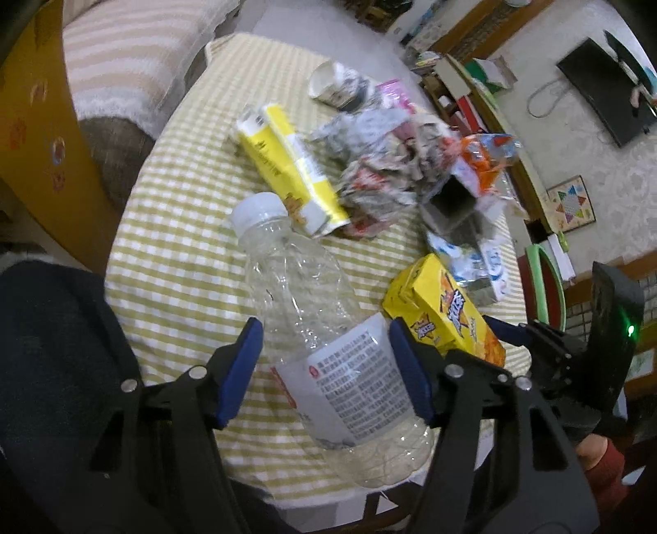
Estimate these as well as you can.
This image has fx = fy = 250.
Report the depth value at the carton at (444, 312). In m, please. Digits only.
0.162
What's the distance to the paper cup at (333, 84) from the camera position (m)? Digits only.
0.225
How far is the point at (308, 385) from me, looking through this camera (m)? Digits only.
0.099
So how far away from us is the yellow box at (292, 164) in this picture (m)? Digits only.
0.158
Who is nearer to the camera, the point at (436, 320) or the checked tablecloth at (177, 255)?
checked tablecloth at (177, 255)
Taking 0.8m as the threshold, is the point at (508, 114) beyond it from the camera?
Yes
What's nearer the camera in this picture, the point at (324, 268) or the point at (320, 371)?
point at (320, 371)
